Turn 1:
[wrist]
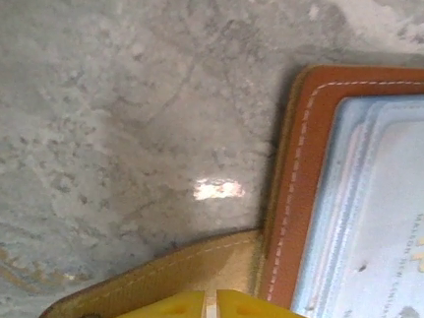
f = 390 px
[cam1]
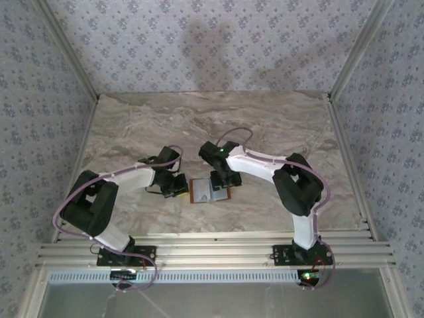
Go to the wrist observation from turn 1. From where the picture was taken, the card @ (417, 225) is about 0.110 m away.
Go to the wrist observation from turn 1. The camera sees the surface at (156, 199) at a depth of 0.082 m.
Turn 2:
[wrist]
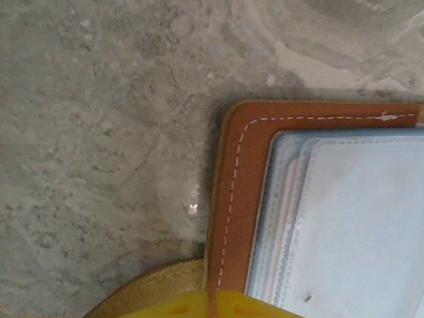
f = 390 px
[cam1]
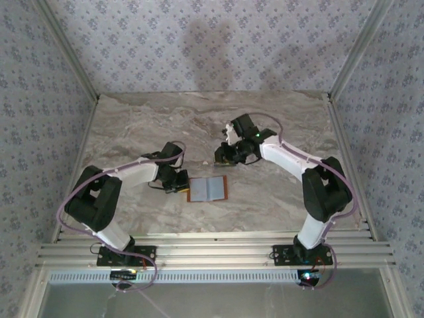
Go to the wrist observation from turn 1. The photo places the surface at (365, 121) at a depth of 0.089 m.
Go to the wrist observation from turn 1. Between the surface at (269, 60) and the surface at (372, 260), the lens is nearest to the surface at (269, 60).
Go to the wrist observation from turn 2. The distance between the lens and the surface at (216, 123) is 0.087 m.
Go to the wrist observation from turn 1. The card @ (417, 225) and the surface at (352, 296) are 0.027 m apart.
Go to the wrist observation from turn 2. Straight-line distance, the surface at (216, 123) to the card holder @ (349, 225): 0.046 m.
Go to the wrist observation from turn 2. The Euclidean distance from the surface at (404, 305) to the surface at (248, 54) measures 0.096 m.
